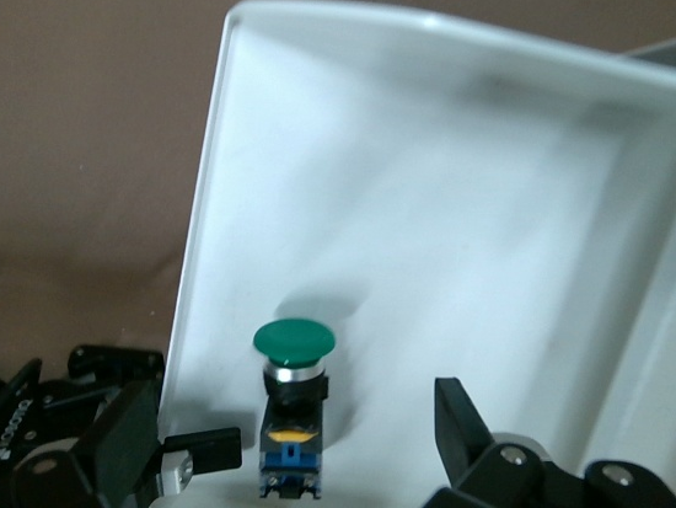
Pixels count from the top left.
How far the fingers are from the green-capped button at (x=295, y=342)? 6 centimetres
